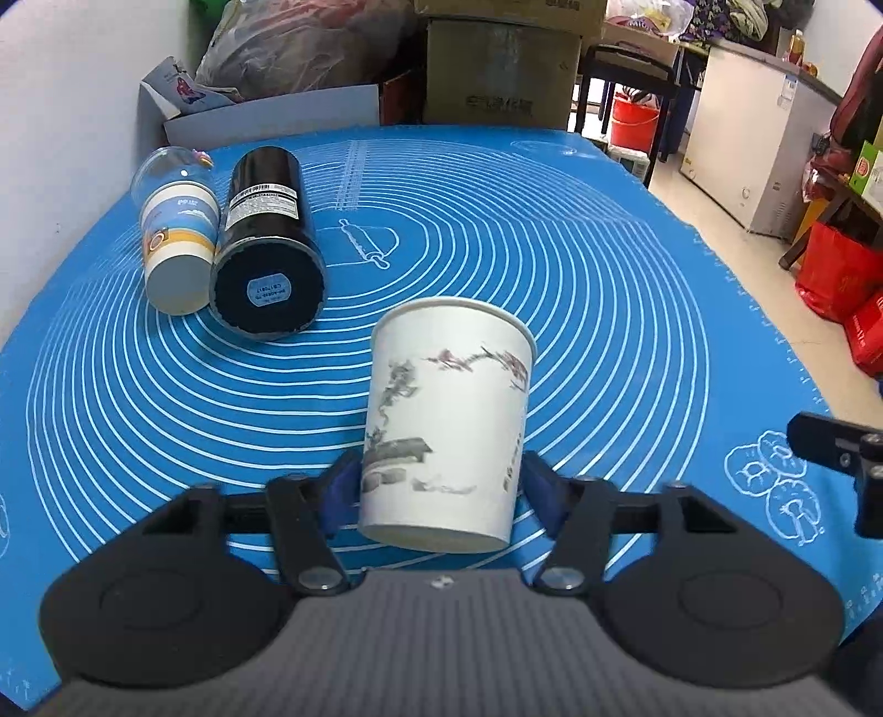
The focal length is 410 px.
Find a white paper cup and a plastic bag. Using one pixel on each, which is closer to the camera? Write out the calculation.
White paper cup: at (452, 364), depth ≈ 12.9 cm
Plastic bag: at (268, 48), depth ≈ 46.4 cm
Comparison: 12.9 < 46.4
Answer: white paper cup
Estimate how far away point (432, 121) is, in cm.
60.1
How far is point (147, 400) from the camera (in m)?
0.194
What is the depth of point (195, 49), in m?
0.527
